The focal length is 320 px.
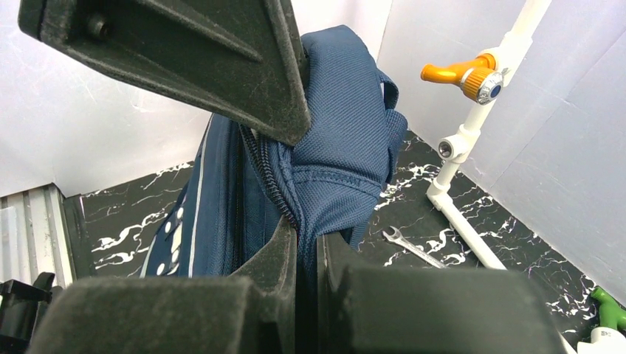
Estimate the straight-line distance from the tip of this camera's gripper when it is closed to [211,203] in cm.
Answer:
4.7

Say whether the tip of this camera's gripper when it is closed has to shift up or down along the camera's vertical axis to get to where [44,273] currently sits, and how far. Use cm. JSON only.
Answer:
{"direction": "down", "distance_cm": 10.5}

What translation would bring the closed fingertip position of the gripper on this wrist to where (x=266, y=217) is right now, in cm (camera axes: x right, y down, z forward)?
(-1.2, -0.2, -1.3)

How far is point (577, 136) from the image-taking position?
20.13 inches

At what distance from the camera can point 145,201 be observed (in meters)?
0.571

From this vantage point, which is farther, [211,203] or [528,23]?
[528,23]

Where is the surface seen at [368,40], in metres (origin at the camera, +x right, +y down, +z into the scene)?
(0.130, -0.331, 0.753)

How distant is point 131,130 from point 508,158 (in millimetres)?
714

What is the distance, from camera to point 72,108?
50.1cm

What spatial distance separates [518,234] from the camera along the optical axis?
60.7 centimetres

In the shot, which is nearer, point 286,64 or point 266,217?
point 286,64

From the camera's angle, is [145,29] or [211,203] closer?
[145,29]

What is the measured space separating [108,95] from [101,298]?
598 millimetres

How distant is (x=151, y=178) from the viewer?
609 millimetres

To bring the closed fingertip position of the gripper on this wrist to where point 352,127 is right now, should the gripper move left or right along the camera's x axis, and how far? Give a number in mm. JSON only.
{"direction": "right", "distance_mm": 24}

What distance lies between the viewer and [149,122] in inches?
23.15

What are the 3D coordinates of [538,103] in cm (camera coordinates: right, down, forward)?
(38.6, -13.1, 54.3)

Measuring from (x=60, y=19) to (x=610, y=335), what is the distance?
0.664m

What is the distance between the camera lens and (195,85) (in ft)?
0.350

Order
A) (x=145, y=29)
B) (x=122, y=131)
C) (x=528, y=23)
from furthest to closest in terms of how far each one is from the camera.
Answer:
(x=122, y=131) > (x=528, y=23) > (x=145, y=29)

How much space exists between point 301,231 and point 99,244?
1.726 feet

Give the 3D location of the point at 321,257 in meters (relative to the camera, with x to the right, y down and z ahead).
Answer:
(0.002, 0.022, 0.092)

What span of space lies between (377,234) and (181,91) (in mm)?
512

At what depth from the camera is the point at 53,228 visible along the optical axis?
52.2 centimetres

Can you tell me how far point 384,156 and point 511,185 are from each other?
0.605m

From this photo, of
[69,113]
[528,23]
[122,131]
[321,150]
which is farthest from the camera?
[122,131]

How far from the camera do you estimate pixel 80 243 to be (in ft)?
1.681
